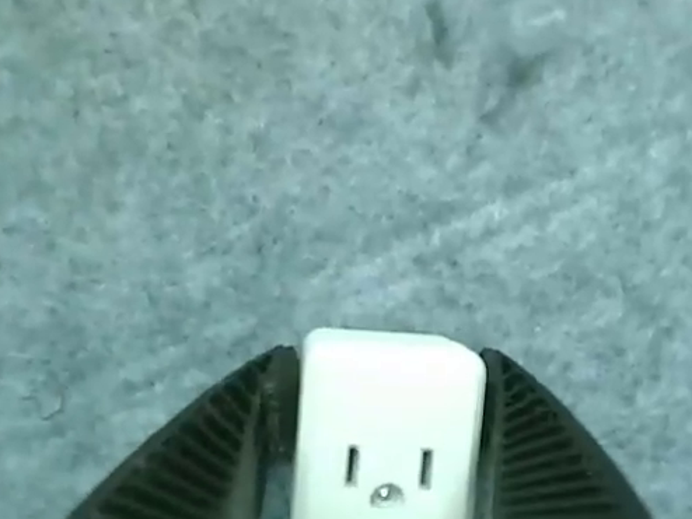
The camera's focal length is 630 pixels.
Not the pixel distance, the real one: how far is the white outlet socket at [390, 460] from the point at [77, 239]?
Close to 0.084 m.
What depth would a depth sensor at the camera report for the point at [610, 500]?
I'd estimate 0.090 m.
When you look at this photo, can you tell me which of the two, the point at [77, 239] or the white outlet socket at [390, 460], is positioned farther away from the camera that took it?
It's the point at [77, 239].
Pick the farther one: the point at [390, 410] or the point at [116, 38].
The point at [116, 38] is more distant.
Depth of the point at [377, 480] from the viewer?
Depth: 0.110 m.
